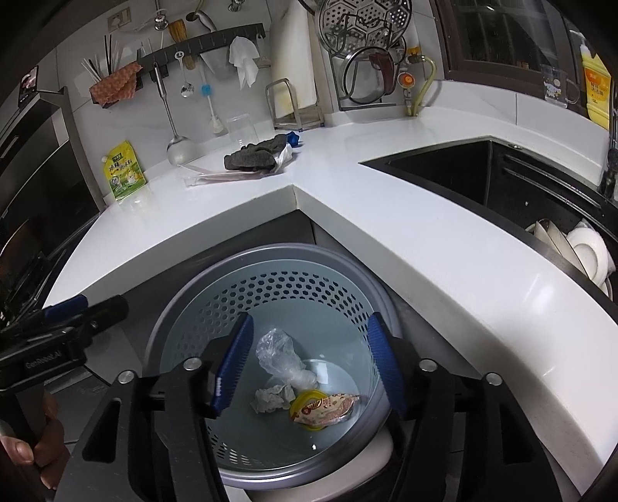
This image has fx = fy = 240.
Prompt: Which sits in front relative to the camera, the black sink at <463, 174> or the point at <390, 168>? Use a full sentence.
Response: Between the black sink at <463, 174> and the point at <390, 168>, the one more in the foreground is the point at <390, 168>.

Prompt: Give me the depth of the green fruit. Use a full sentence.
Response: This photo doesn't show any green fruit.

